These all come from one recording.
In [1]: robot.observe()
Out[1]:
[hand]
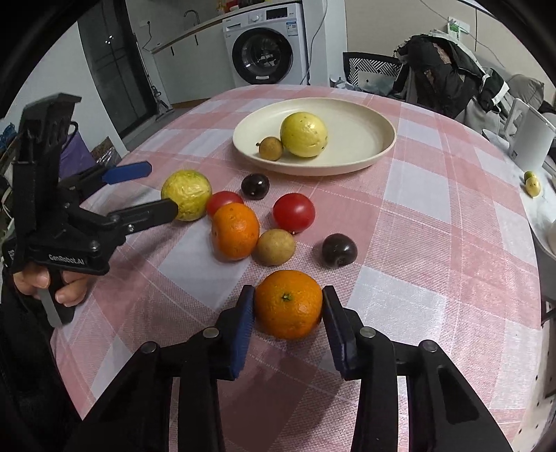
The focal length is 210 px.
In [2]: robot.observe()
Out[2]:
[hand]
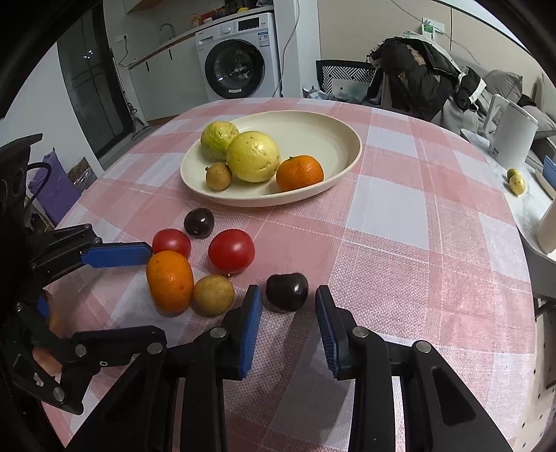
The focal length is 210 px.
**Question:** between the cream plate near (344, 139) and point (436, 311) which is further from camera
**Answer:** the cream plate near (344, 139)

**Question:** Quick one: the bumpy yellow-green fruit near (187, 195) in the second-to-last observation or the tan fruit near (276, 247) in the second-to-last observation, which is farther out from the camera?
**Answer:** the bumpy yellow-green fruit

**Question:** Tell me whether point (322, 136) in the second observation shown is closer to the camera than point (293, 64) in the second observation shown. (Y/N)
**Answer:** Y

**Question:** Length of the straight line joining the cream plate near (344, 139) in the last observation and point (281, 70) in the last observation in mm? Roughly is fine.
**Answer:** 1506 mm

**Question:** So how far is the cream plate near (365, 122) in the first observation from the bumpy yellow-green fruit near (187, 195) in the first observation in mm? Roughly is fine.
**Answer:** 230 mm

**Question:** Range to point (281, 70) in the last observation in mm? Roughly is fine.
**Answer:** 1194 mm

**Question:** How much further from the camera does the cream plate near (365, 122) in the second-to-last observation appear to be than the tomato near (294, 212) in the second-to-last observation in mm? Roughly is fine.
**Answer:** 95 mm

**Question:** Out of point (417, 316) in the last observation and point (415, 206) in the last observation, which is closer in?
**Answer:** point (417, 316) in the last observation

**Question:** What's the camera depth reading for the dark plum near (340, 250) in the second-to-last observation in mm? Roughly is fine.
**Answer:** 123 mm

